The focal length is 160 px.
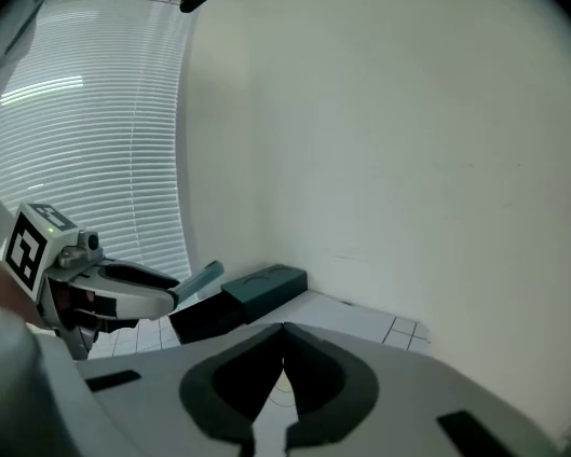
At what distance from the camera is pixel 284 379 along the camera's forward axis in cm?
20.1

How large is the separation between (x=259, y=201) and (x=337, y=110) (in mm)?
411

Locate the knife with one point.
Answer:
(205, 276)

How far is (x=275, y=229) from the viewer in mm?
594

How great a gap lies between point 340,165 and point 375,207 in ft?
0.435

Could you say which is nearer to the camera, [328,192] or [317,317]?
[317,317]

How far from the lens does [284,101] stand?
1.565 ft

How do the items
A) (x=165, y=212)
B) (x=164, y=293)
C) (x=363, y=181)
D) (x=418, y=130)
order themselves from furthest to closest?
1. (x=165, y=212)
2. (x=363, y=181)
3. (x=418, y=130)
4. (x=164, y=293)

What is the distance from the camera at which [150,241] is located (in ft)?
1.427

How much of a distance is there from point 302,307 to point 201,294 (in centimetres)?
36.2

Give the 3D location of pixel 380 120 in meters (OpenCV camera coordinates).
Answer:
(0.201, -0.237, 0.292)

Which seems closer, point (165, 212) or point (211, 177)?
point (165, 212)

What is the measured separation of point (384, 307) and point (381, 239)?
16.7 cm

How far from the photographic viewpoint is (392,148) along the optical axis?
287 mm

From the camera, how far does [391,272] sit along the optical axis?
31.8 centimetres

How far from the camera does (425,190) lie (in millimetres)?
253

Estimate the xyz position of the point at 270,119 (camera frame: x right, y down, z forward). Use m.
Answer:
(-0.053, -0.394, 0.535)

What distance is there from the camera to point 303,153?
45.8 centimetres
